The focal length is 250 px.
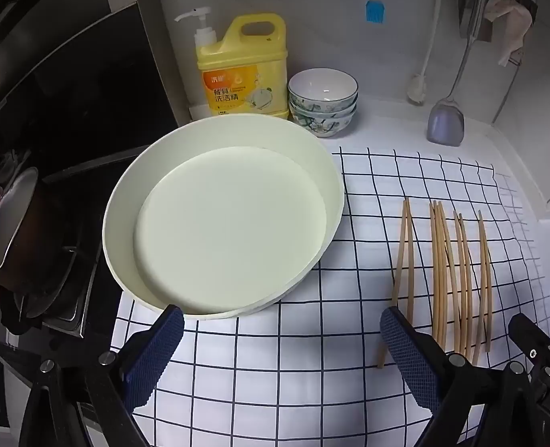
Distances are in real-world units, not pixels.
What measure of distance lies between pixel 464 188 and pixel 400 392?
0.351 m

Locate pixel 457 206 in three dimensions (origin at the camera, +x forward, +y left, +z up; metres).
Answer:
(0.323, -0.300, 0.033)

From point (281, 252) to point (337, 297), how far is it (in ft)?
0.272

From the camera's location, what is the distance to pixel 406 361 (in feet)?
0.241

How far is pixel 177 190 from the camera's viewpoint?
0.338 metres

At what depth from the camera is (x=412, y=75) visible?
373 millimetres

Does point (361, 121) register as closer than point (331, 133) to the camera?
No

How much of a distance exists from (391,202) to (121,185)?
0.383 m

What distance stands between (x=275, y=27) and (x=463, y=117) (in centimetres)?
39.0

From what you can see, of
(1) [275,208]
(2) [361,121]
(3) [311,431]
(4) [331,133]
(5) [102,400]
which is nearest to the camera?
(5) [102,400]

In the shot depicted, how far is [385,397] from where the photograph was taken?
195 millimetres

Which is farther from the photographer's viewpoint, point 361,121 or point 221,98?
point 361,121

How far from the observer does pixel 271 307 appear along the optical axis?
0.263m

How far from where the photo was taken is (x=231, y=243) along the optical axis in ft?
0.941

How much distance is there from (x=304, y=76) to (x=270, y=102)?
0.268ft

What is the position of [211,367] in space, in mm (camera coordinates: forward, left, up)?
(228, 71, -155)

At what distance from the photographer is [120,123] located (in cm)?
38.1

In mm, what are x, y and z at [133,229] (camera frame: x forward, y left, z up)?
(305, 200, -5)

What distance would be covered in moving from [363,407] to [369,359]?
5.6 centimetres

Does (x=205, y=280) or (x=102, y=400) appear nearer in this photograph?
(x=102, y=400)

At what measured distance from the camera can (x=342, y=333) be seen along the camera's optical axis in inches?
9.49

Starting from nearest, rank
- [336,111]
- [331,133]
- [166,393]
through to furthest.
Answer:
[166,393], [336,111], [331,133]

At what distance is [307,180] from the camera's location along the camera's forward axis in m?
0.331
